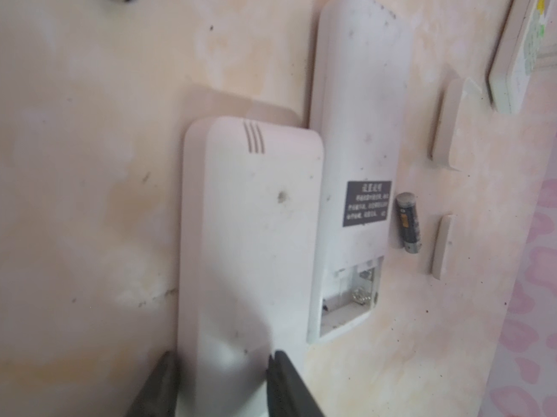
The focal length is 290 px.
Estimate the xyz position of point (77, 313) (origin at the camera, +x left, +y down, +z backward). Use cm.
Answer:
(5.4, 2.7, -6.8)

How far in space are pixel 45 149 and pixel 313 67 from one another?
0.101 m

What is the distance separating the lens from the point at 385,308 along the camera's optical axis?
21.3 cm

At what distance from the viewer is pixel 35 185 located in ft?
0.186

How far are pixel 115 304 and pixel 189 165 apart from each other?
1.70 inches

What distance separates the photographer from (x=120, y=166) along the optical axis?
0.070 meters

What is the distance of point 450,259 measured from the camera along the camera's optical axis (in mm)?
299

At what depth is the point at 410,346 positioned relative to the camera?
265 millimetres

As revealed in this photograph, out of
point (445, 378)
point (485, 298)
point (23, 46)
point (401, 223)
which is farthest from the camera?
point (485, 298)

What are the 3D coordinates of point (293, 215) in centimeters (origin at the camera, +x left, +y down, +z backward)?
(-0.4, 0.2, -9.7)

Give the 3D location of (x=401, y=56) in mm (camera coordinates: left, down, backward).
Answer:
(-50, -60, -133)

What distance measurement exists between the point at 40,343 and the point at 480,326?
529 mm

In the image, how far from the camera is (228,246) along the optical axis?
8.0 cm

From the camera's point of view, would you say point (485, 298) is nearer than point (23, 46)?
No

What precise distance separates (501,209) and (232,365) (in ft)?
1.408

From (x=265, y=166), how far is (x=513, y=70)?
10.94 inches

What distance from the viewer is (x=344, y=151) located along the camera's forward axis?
0.114 m

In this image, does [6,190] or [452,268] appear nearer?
[6,190]

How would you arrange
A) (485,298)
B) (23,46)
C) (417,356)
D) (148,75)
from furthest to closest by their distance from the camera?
(485,298)
(417,356)
(148,75)
(23,46)

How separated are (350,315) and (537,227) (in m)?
0.670

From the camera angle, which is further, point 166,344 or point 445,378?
point 445,378

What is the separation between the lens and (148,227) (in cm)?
7.9

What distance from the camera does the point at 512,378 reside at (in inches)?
24.19
